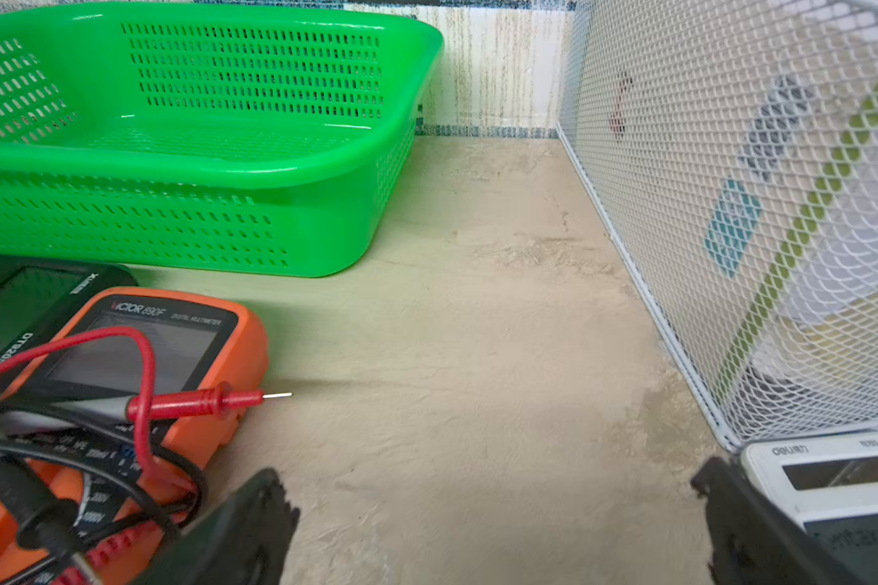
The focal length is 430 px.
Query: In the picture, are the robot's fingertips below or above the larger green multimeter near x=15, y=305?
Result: In the picture, the robot's fingertips are below the larger green multimeter near x=15, y=305.
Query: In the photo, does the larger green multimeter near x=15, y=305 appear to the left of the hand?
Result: Yes
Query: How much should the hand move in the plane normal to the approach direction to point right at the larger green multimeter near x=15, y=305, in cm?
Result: You'd move 25.3cm left and 3.6cm down.
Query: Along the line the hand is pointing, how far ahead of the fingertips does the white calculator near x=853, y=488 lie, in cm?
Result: I'd say 5.9cm.
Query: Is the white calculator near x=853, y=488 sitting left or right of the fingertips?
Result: right
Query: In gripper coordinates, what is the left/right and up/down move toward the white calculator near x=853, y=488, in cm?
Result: You'd move 15.0cm right and 7.6cm down.
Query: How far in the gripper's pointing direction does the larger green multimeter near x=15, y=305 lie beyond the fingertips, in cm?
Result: That'd be 12.5cm.
